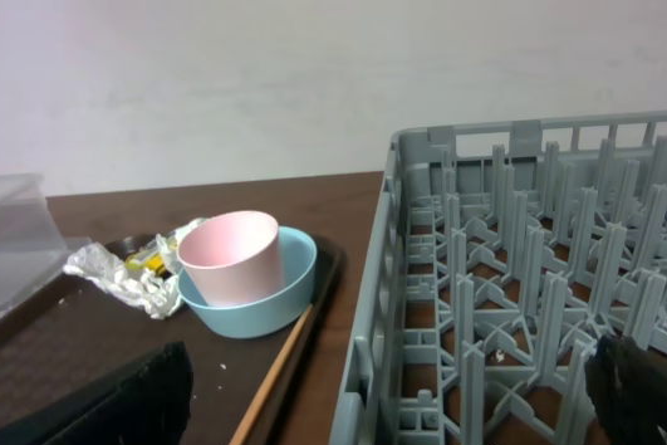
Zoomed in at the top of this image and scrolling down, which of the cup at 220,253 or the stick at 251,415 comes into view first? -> the cup
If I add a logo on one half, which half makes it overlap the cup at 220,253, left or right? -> left
